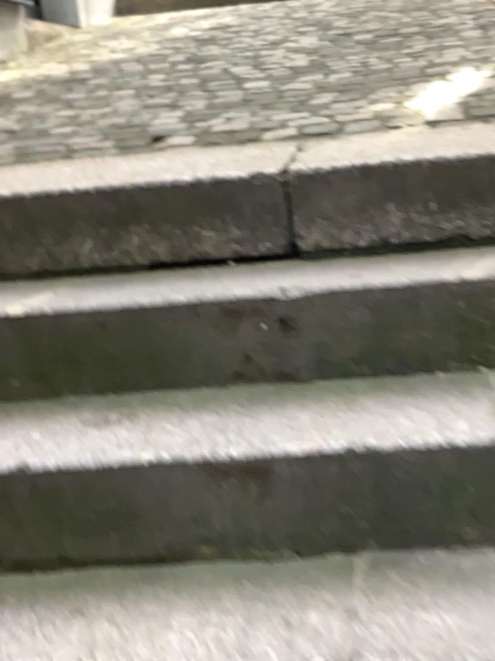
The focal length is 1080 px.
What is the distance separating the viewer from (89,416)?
1.81 metres

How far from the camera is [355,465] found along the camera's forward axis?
1.51 metres

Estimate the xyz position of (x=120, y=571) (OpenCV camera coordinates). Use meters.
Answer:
(-0.19, 0.36, 1.61)

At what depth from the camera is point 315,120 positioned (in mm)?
2633

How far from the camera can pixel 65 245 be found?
207 cm

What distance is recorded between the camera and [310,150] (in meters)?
2.26

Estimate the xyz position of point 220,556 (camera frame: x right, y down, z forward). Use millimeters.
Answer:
(-39, 330, 1586)

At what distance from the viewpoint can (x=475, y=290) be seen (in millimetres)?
1713

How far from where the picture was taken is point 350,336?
1.76 meters

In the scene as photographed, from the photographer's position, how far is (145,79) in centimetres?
353

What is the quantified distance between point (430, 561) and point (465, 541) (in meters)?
0.06

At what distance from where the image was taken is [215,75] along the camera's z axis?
3.46 m

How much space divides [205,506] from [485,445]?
407mm

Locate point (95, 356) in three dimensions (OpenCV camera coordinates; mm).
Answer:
(-257, 43, 1848)

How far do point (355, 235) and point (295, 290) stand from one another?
0.79 ft
